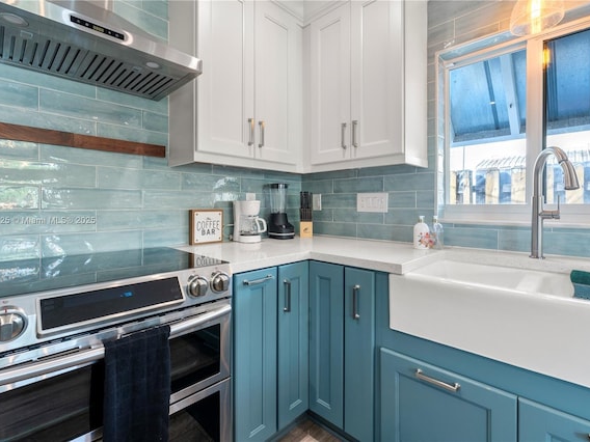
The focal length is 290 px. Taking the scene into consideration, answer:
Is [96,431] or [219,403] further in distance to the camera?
[219,403]

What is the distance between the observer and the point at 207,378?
1135 millimetres

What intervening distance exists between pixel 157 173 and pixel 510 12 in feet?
6.59

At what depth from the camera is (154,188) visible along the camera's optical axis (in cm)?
161

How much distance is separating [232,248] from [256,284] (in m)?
0.39

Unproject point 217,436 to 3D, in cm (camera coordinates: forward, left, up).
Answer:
(117, 31, -86)

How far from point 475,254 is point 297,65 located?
5.15ft

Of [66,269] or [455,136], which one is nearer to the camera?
[66,269]

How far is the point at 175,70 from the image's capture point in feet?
4.10

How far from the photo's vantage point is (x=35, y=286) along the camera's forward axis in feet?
2.75

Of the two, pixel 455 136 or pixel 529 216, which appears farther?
pixel 455 136

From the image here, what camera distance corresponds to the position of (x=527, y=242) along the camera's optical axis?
4.74 feet

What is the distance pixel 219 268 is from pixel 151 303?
0.92 ft

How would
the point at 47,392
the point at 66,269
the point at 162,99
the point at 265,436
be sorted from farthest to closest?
the point at 162,99
the point at 265,436
the point at 66,269
the point at 47,392

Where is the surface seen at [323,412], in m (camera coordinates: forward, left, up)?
(1.48, -0.14, -0.96)

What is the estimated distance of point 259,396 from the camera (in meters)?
1.32

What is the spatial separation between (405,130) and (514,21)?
0.60 m

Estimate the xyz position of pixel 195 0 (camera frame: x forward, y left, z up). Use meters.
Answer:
(1.43, 0.48, 1.07)

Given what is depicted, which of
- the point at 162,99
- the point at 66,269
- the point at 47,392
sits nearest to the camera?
the point at 47,392

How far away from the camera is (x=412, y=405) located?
1177 mm

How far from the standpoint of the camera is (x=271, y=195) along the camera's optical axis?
213 cm

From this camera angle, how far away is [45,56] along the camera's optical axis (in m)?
1.14

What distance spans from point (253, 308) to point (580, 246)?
58.1 inches
